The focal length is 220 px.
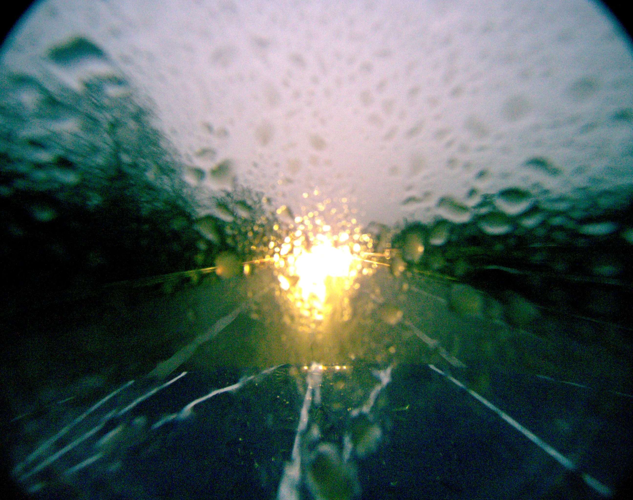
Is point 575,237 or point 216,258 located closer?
point 216,258

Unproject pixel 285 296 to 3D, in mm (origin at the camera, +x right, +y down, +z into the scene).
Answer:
(-1196, 1624, 8285)

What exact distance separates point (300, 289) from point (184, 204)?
31267 mm

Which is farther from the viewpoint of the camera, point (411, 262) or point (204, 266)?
point (204, 266)

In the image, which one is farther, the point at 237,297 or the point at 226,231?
the point at 226,231

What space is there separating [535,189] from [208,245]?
8105 centimetres

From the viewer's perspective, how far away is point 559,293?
6.25m

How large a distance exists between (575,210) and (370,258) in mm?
47950

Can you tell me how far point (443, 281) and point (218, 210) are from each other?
5776 centimetres

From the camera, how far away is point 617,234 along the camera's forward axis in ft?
138

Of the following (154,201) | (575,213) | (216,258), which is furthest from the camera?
(575,213)

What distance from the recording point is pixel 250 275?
52.1 feet

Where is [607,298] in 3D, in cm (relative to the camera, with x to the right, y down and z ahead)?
(690, 109, 529)

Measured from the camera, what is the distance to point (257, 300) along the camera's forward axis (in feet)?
25.6

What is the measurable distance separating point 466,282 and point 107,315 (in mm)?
12508

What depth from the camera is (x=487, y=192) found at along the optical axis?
7740 centimetres

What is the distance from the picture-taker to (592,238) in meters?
45.3

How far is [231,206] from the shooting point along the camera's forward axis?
5739 cm

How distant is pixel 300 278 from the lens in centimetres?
1357

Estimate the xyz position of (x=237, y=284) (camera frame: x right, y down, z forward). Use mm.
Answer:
(-4241, 1671, 11827)

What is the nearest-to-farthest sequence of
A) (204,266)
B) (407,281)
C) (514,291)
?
(514,291) → (407,281) → (204,266)

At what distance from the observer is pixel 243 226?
203 ft

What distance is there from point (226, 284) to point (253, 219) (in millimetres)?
55973
